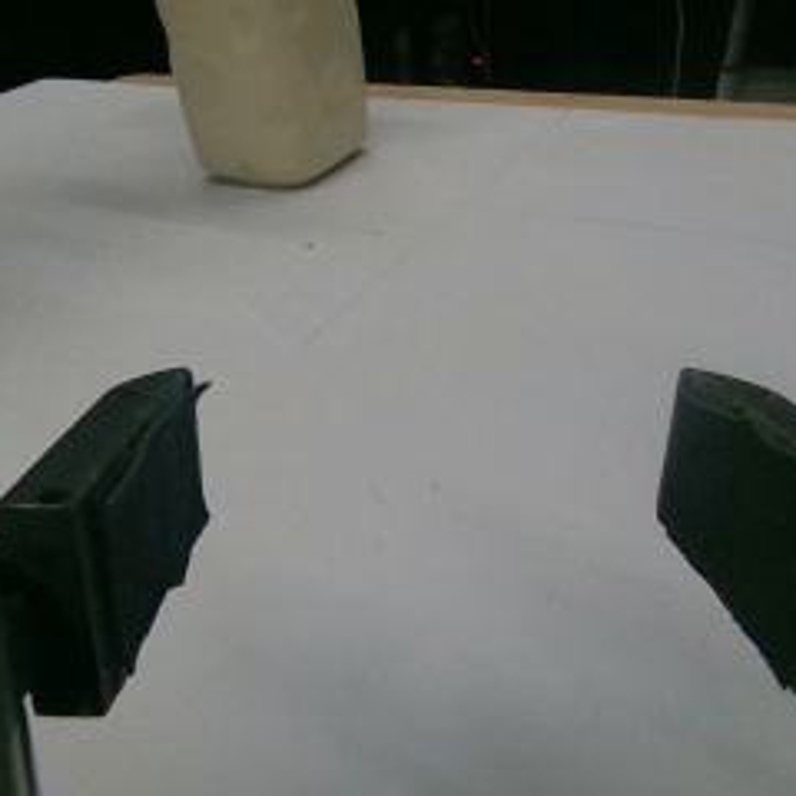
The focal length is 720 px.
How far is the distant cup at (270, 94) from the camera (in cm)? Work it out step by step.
Actual size ≈ 9.6 cm
Opposite edges: (180, 94), (366, 94)
Size in the image = 366 − 180 = 186 px
Distance = focal length × actual size / size in the image = 720 × 9.6 / 186 = 37.2 cm
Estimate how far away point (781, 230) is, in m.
0.282
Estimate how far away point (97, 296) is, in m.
0.305
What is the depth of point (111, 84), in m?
0.623
